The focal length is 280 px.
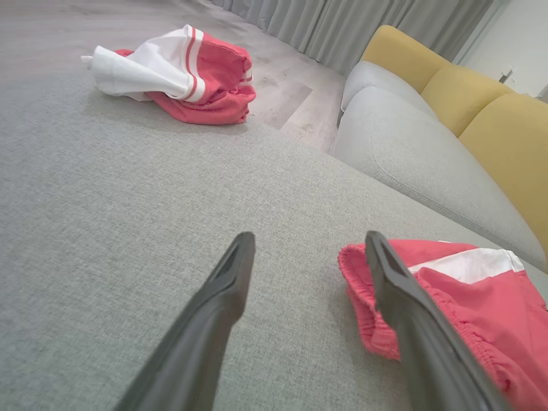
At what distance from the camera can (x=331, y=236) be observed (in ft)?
0.844

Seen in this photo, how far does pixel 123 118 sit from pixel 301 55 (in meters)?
3.328

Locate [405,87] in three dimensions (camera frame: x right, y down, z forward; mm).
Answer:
(926, -840, 1898)

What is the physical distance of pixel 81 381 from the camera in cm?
13.2

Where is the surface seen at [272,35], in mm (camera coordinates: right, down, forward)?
(-18, -2028, 3386)

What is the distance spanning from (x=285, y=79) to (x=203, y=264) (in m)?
2.204

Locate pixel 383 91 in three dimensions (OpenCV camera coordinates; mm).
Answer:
(564, -591, 1392)

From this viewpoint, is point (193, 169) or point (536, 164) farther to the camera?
point (536, 164)

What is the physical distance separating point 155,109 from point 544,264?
2.917 ft

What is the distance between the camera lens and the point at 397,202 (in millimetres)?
379

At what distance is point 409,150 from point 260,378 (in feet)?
2.250

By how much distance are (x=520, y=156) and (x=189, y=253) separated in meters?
1.234

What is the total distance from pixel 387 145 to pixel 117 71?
1.980 ft

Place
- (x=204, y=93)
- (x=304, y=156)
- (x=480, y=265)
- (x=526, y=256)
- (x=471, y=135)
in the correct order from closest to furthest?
1. (x=480, y=265)
2. (x=204, y=93)
3. (x=304, y=156)
4. (x=526, y=256)
5. (x=471, y=135)

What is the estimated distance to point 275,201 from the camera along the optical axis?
268mm

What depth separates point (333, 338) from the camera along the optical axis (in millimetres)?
182

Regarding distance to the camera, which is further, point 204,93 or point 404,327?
point 204,93

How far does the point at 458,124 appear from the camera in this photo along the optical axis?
1.506 metres

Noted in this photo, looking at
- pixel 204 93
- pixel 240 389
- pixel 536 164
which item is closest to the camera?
pixel 240 389

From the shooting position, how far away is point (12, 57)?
1.002 meters

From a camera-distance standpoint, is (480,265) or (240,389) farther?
(480,265)

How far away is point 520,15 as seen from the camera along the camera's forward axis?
6.541 ft

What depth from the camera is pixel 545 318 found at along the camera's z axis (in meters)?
0.221
